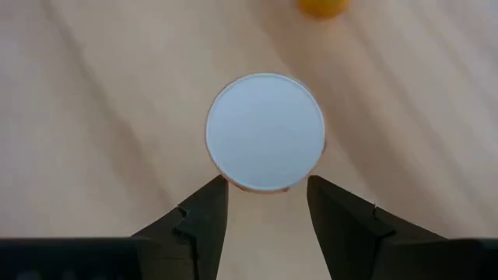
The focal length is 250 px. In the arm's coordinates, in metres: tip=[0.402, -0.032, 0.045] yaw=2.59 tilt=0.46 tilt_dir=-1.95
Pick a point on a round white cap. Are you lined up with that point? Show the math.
Round white cap: pixel (265, 125)
Where the gripper would land: (271, 184)
Error right in the picture ~ -0.002 m
Error up in the picture ~ 0.022 m
Picture right, in the arm's axes = (cos(yaw), sin(yaw)) = (cos(2.59), sin(2.59)) = (-0.852, 0.524)
Picture up, in the arm's axes = (-sin(yaw), cos(yaw)) = (-0.524, -0.852)
Move = error right * picture right + error up * picture up = -0.002 * (-0.852, 0.524) + 0.022 * (-0.524, -0.852) = (-0.010, -0.020) m
New position = tip + move = (0.402, -0.032) + (-0.010, -0.020) = (0.392, -0.052) m
Length of the move = sqrt((-0.010)**2 + (-0.020)**2) = 0.022 m
Lined up (within 0.02 m)? 0.022 >= 0.02, so no
